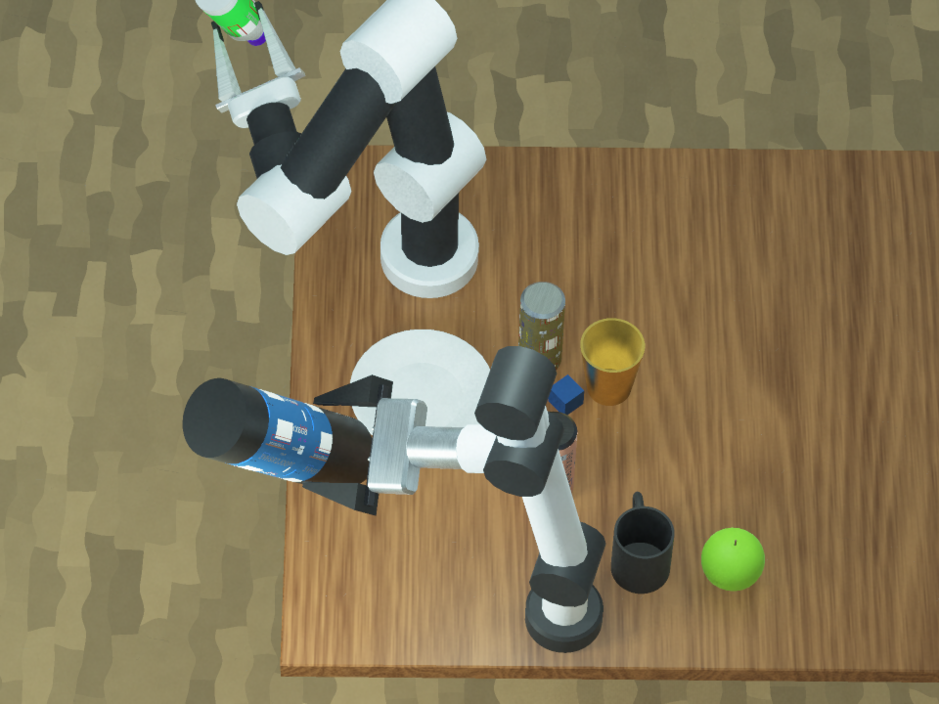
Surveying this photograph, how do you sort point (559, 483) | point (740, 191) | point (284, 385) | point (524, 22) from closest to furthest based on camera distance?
1. point (559, 483)
2. point (740, 191)
3. point (284, 385)
4. point (524, 22)

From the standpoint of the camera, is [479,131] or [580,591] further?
[479,131]

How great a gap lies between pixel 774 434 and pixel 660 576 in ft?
0.842

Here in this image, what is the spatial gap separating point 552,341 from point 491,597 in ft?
1.060

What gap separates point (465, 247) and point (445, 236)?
0.218 feet

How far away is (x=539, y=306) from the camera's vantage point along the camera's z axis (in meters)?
4.307

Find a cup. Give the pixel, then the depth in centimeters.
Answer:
[611,359], 440.2 centimeters

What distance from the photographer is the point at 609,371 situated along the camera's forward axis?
4308 millimetres

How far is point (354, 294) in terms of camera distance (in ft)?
14.677

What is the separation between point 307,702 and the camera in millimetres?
4924

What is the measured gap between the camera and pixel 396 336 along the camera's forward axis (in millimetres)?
4418

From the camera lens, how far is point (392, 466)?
3985 millimetres

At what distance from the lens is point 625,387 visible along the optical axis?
14.295 ft

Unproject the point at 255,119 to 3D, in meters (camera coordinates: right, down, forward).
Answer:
(-0.252, -0.274, 4.309)

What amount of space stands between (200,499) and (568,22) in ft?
3.260

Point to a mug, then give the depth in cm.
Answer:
[642,548], 428.2 cm

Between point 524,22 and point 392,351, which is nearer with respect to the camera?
point 392,351

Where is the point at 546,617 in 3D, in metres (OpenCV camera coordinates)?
(0.088, 0.305, 4.196)

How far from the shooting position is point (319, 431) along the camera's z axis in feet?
13.255
